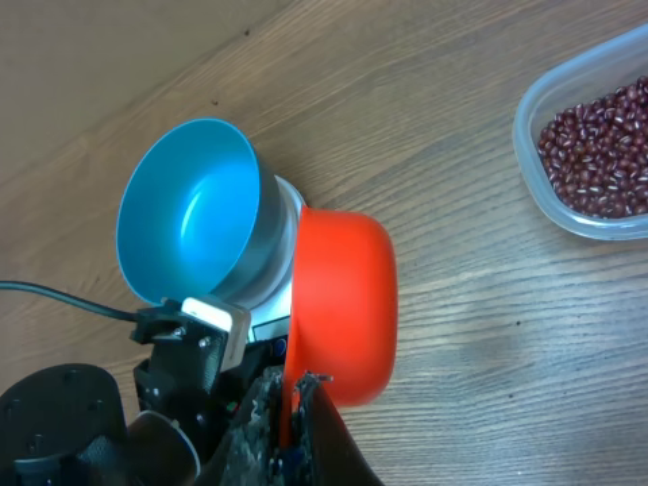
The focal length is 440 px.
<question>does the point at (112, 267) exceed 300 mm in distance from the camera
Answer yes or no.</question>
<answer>Yes.</answer>
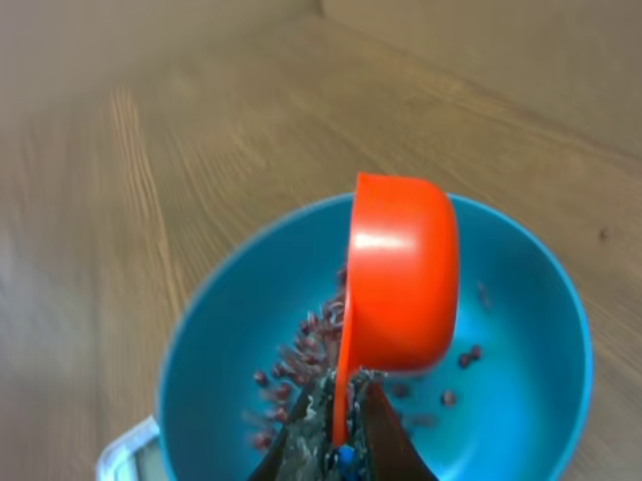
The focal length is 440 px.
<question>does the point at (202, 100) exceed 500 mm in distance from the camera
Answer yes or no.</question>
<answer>Yes.</answer>
